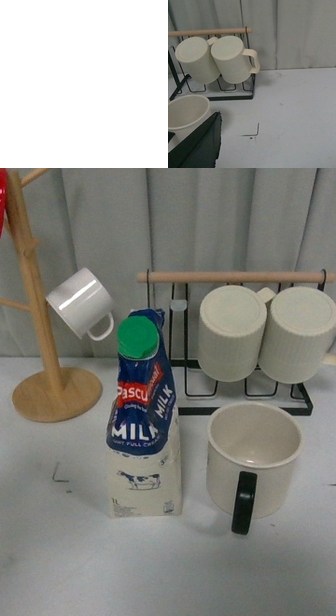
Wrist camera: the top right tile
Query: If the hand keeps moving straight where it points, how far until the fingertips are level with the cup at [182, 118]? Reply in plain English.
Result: Ignoring sideways offset, the cup at [182, 118] is ahead of the fingertips along the tool axis by 22 centimeters.
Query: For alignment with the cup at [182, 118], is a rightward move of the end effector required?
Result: No
